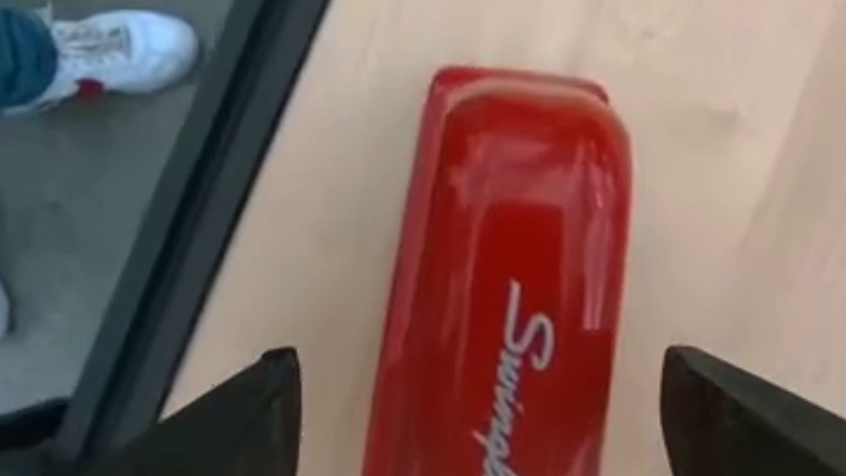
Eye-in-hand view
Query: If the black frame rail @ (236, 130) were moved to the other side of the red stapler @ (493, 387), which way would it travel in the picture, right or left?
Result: right
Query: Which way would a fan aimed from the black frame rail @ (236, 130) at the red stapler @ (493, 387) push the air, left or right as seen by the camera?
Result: right
